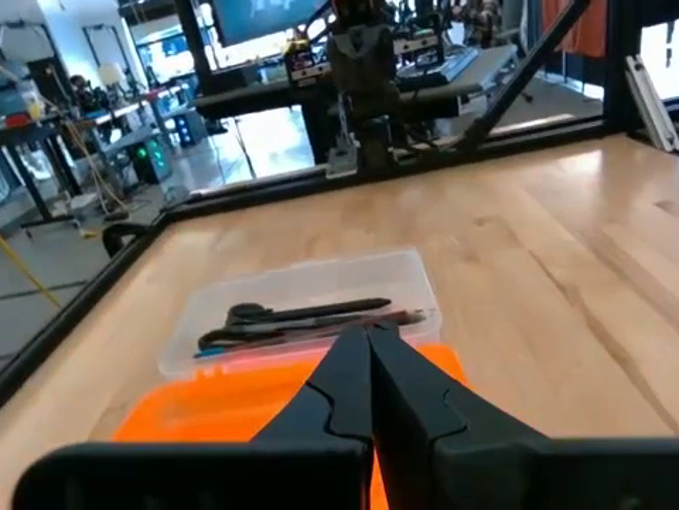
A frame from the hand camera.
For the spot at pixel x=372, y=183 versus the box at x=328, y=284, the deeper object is the spot at pixel x=372, y=183.
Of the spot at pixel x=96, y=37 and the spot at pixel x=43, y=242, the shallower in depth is the spot at pixel x=43, y=242.
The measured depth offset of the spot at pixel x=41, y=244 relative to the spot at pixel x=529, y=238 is 289.7 centimetres.
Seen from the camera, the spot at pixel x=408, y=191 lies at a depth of 68.5 centimetres.
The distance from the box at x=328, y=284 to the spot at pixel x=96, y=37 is 492.9 centimetres.
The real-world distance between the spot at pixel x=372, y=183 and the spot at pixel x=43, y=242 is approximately 354.9 centimetres.
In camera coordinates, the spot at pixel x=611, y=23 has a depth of 68.3 centimetres.
